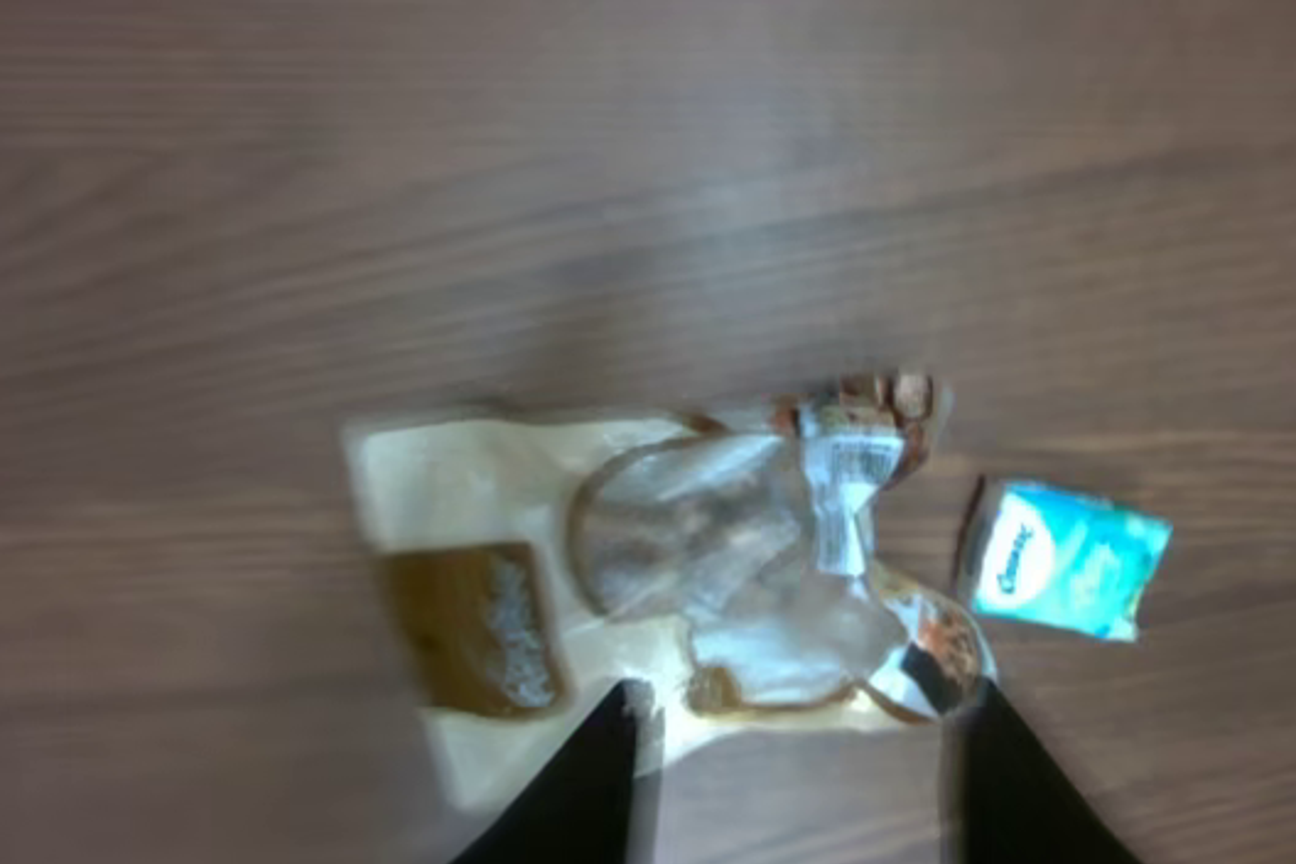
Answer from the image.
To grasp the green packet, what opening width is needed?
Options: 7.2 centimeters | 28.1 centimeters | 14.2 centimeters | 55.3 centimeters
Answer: 7.2 centimeters
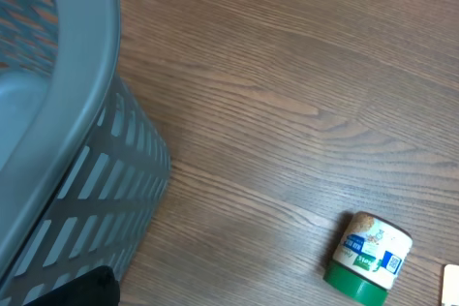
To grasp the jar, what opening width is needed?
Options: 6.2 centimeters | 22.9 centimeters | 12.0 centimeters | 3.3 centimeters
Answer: 6.2 centimeters
